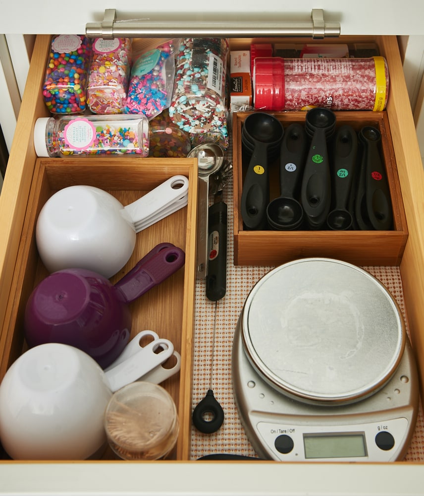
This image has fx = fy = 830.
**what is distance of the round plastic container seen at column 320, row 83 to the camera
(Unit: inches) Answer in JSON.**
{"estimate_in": 35.0}

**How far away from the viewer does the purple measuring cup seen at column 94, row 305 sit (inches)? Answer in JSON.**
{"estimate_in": 29.4}

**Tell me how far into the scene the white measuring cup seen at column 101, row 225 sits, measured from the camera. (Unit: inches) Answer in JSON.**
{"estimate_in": 31.6}

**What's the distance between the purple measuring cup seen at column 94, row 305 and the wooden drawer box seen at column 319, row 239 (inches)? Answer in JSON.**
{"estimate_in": 9.1}

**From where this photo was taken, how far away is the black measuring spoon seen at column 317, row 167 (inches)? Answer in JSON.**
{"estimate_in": 33.4}

